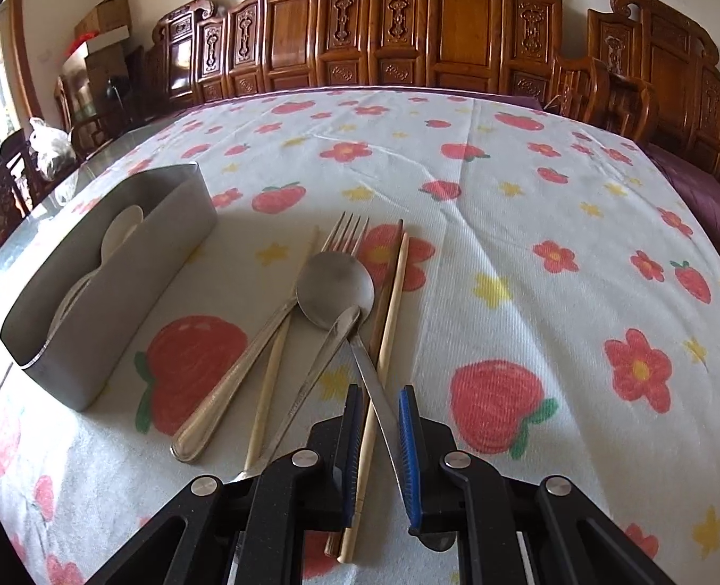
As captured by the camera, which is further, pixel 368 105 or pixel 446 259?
pixel 368 105

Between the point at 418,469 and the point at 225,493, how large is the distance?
5.0 cm

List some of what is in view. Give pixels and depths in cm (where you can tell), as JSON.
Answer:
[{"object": "bag", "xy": [52, 143]}, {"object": "metal tray", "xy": [116, 281], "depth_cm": 16.3}, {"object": "spoon", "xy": [334, 289], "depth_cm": 18.3}, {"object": "fork", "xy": [348, 234], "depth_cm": 23.0}, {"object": "tablecloth", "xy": [488, 212], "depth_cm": 23.8}]

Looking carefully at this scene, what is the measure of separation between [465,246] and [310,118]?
1.185ft

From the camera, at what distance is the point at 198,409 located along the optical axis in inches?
5.77

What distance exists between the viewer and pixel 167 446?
13.3 cm

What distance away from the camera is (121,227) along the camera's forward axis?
24.2 cm

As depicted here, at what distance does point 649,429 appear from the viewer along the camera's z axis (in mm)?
109

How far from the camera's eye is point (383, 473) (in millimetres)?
121

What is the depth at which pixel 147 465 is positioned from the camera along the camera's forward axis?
125 mm

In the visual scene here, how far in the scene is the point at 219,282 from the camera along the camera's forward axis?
0.211 metres

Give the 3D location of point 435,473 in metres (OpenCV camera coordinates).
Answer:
(0.019, 0.046, 0.074)

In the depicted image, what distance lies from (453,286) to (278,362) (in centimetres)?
10.8

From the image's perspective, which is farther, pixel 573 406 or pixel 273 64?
pixel 273 64

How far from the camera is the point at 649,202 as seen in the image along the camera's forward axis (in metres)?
0.255

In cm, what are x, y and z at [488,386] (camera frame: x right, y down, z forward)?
(6.1, 4.5, 14.3)

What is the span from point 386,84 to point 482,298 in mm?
1203

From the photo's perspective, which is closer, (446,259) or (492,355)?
(492,355)
